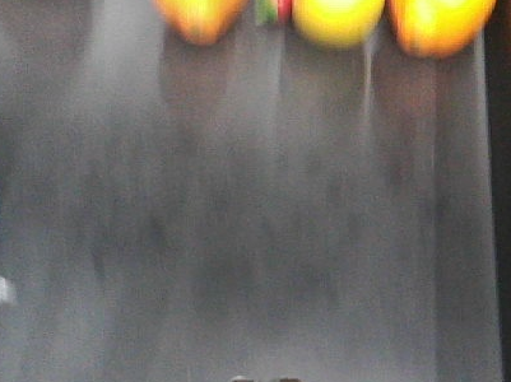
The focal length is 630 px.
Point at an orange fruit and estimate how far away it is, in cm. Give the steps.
Location: (436, 17)
Endpoints: (390, 19), (487, 19)
Apparent size = 487 − 390 = 97 px
True size ≈ 8.2 cm
Distance from the camera = focal length × true size / apparent size = 630 × 8.2 / 97 = 53.3 cm
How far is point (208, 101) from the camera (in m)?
0.546
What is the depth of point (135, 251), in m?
0.463
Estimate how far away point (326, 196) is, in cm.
50.0
